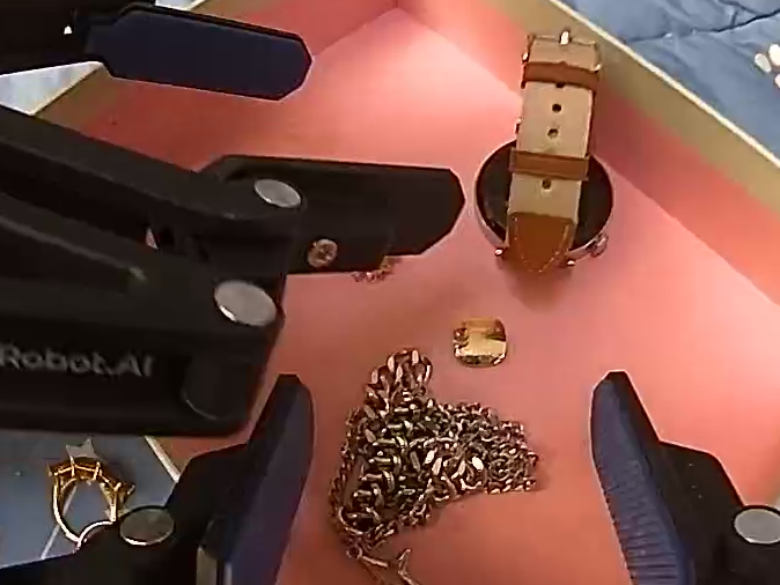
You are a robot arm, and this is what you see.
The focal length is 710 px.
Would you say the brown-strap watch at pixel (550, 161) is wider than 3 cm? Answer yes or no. no
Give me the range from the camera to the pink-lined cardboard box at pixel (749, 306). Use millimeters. 190 mm
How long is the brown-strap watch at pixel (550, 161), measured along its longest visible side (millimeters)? 59 mm
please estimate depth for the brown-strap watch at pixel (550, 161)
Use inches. 6.3 in
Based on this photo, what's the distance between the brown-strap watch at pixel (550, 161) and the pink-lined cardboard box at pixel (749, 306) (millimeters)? 80 mm
